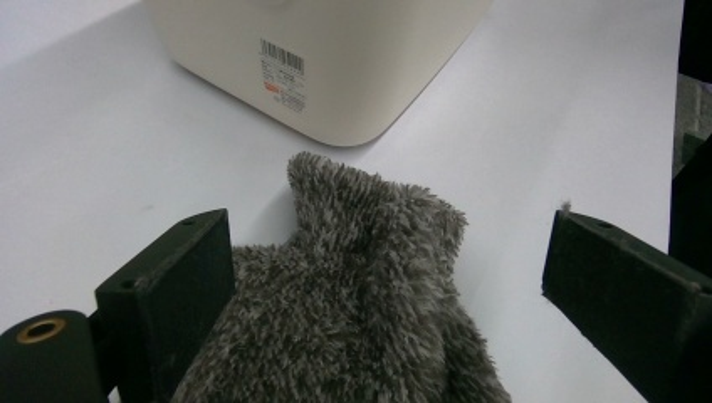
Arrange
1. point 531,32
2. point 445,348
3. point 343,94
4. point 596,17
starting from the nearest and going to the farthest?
point 445,348, point 343,94, point 531,32, point 596,17

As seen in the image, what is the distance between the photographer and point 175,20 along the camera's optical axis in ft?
0.65

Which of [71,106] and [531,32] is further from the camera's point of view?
[531,32]

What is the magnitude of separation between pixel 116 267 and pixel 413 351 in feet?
0.49

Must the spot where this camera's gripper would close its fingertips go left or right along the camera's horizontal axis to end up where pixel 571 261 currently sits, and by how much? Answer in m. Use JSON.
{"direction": "right", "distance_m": 0.044}

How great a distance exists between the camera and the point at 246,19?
0.17 meters

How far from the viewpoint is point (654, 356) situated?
7.2cm

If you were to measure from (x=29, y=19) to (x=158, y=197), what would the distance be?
19.7cm

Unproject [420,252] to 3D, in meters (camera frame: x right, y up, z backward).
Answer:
(0.018, -0.015, -0.105)

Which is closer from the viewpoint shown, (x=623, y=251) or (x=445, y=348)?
(x=623, y=251)

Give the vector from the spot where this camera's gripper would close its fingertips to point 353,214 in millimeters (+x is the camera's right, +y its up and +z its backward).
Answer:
(-11, 2, -35)

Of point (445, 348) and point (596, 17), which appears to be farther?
point (596, 17)

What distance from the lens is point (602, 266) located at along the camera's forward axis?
8.2 centimetres

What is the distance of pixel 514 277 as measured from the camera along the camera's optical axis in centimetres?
18.8

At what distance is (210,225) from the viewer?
7.9 cm

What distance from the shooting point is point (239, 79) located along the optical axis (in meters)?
0.21

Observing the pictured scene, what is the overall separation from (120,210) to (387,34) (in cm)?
15.8

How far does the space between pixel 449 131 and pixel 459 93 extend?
0.04 metres

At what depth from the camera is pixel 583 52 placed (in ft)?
1.01

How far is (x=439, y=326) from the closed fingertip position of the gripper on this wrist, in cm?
3.3

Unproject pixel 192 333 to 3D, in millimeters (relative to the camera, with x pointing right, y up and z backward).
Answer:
(-32, -26, -71)

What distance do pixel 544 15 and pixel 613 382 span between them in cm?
31.2

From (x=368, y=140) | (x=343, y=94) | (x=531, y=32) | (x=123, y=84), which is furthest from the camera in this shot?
(x=531, y=32)

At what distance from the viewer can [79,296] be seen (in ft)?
0.53

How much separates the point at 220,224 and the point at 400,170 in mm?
149

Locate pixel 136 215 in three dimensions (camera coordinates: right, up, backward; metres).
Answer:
(-0.113, -0.007, -0.187)

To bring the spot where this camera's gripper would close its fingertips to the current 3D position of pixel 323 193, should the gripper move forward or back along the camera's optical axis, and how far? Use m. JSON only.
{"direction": "forward", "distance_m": 0.036}
